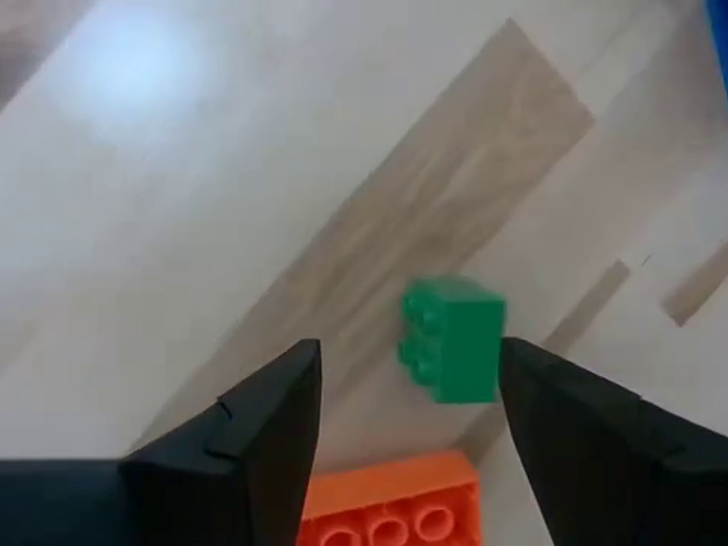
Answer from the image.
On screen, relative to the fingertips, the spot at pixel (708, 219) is higher.
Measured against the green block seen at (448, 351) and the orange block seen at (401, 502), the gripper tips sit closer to the green block.
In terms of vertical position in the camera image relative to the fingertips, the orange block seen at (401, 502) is further down.
